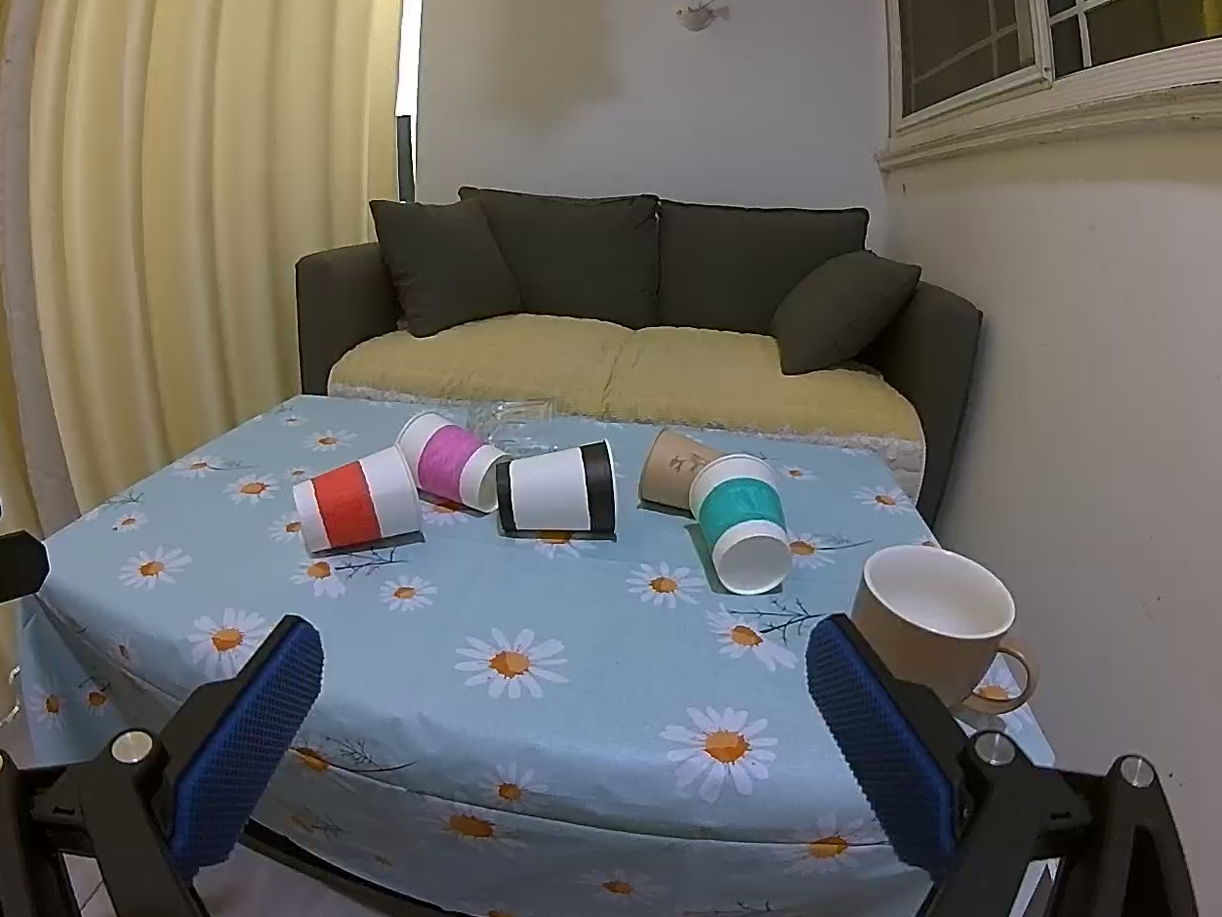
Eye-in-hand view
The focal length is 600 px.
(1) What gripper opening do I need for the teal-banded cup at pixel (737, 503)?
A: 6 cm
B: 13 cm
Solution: A
